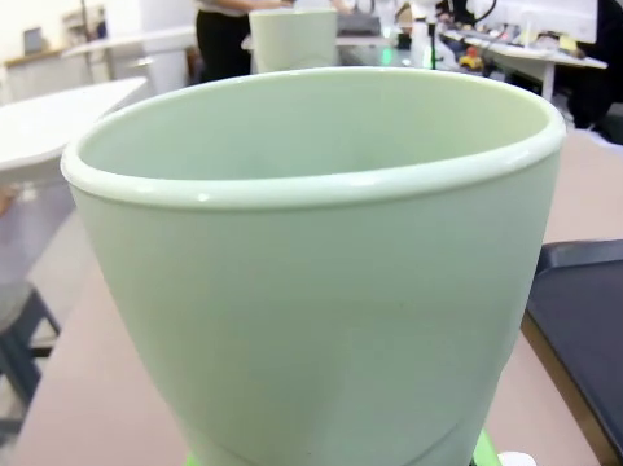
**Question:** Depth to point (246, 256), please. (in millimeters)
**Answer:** 51

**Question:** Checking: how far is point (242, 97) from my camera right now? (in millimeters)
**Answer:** 109

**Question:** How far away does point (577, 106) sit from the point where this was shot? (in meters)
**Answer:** 2.066

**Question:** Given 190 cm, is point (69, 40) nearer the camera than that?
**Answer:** no

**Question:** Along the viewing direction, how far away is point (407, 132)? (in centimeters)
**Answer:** 10.8

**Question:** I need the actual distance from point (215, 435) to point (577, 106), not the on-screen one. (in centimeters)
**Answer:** 250.4

